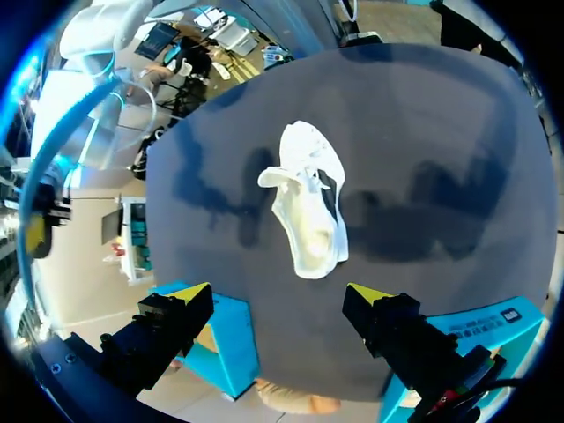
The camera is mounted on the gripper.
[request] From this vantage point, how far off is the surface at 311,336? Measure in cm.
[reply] 37.9 centimeters
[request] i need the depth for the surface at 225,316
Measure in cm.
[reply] 38.6 centimeters
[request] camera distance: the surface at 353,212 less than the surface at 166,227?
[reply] Yes
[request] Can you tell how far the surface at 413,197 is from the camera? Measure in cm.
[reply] 27.6 centimeters
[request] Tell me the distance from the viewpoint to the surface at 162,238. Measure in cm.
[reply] 68.8 centimeters
